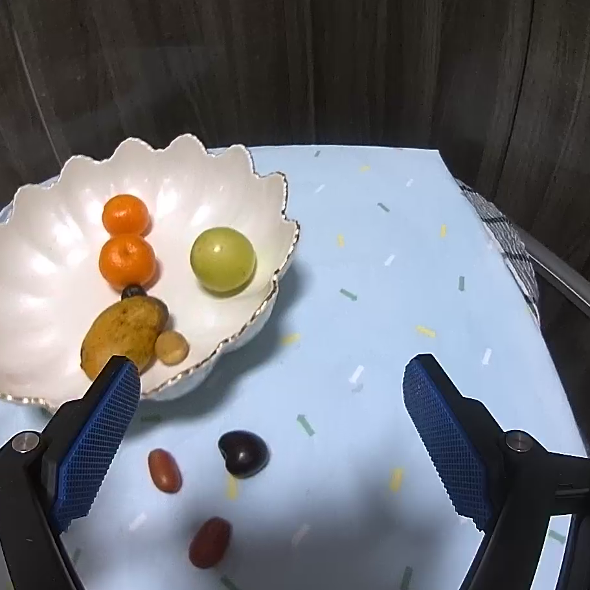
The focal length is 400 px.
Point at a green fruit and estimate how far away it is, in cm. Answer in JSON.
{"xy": [223, 260], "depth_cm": 28.3}
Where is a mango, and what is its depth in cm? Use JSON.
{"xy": [123, 326], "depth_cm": 25.1}
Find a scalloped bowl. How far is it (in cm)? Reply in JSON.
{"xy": [32, 226], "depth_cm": 33.8}
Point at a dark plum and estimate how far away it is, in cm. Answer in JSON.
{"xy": [244, 454], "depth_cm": 20.3}
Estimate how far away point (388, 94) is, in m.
0.51
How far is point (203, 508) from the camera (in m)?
0.20
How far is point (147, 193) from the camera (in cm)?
37.9
